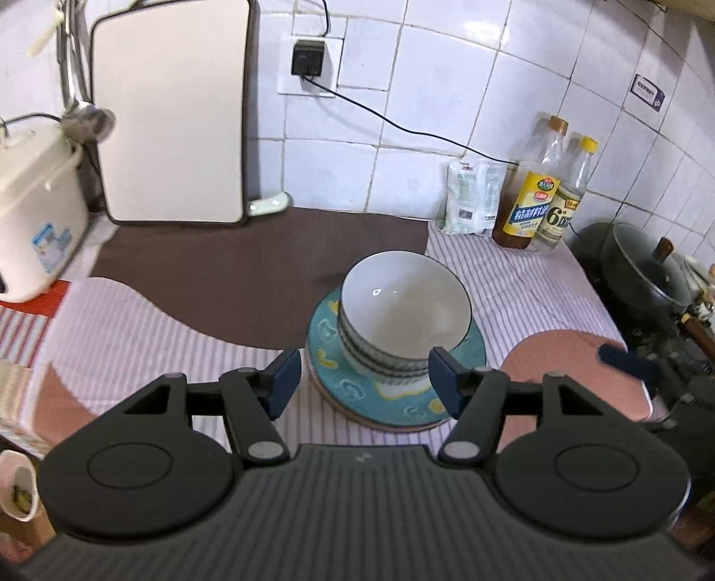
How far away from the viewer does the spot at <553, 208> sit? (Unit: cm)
Looks like 55.1 cm.
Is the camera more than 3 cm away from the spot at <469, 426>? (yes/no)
yes
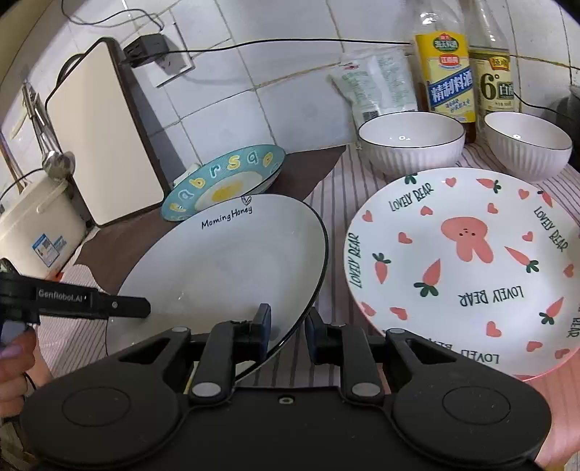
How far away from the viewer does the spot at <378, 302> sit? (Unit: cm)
Looks like 16.3 cm.
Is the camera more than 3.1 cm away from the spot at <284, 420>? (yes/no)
yes
